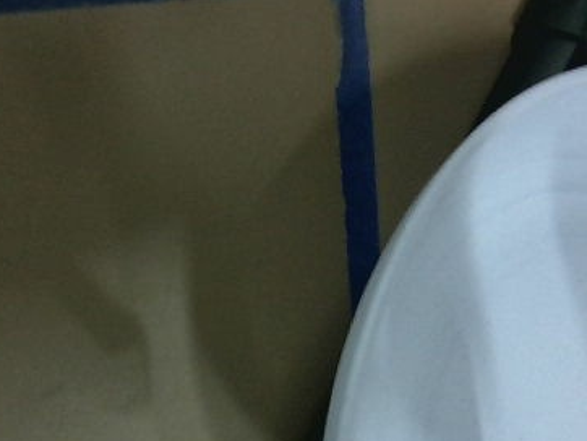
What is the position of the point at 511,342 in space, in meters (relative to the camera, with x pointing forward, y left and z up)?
(0.198, -0.058, -0.033)

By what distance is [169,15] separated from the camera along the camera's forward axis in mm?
168

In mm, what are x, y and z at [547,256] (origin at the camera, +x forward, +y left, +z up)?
(199, -68, -10)

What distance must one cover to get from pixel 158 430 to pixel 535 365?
0.103m

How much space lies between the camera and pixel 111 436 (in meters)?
0.184

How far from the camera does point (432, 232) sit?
172mm

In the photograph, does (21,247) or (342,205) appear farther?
(342,205)

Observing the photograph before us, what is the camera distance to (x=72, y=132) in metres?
0.165

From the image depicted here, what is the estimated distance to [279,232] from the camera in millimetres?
190

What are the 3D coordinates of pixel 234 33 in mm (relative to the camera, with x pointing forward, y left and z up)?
(174, 13, 43)

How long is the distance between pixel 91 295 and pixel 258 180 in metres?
0.048

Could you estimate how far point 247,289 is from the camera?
19.0 cm

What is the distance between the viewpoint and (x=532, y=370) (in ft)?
0.663

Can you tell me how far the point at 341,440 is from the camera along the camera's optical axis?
6.10 inches

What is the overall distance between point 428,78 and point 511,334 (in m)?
0.071

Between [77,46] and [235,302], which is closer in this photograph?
[77,46]

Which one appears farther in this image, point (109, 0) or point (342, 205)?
point (342, 205)

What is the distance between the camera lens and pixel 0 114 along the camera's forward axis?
159mm

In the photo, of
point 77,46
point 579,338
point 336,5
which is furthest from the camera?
point 579,338

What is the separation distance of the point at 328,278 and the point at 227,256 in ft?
0.094

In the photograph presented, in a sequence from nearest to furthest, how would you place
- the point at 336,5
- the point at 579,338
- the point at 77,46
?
the point at 77,46 < the point at 336,5 < the point at 579,338

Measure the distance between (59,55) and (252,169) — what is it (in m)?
0.050

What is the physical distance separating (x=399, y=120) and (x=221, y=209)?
53 mm
